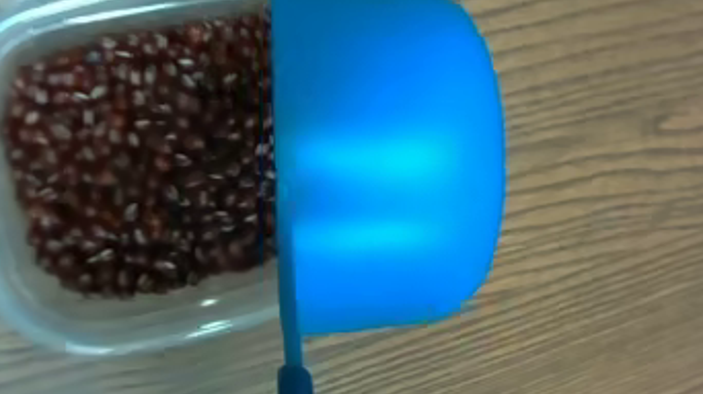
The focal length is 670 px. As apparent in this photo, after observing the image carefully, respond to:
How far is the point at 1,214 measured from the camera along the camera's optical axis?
8.00 inches

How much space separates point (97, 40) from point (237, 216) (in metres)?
0.077

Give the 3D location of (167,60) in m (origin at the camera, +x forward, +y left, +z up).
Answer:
(0.231, 0.064, 0.048)

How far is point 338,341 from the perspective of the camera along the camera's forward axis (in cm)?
31.8

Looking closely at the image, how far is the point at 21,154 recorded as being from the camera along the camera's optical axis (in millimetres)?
218

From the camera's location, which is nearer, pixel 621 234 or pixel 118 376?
pixel 118 376

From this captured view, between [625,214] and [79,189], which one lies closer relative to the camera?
[79,189]

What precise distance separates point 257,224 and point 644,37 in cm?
23.7

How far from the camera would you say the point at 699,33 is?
0.367 meters

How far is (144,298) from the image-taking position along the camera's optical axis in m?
0.228

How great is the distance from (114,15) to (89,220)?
0.069 m

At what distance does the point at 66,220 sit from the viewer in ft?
0.729

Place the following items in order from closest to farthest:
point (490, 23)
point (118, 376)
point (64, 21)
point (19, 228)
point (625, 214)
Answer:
point (64, 21) → point (19, 228) → point (118, 376) → point (490, 23) → point (625, 214)

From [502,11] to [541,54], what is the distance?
0.100 feet

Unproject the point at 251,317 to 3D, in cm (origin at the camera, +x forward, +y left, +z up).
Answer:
(22.7, 3.4, -4.1)

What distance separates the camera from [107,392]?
0.928 ft

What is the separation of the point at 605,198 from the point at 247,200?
0.211m

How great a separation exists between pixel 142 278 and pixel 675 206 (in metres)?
0.295

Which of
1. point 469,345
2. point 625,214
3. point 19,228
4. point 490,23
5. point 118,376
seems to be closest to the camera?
point 19,228

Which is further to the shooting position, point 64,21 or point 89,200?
point 89,200

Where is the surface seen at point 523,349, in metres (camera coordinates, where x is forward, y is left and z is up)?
(0.357, -0.091, -0.081)

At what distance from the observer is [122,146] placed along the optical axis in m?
0.224

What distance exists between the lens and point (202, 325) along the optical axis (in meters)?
0.220
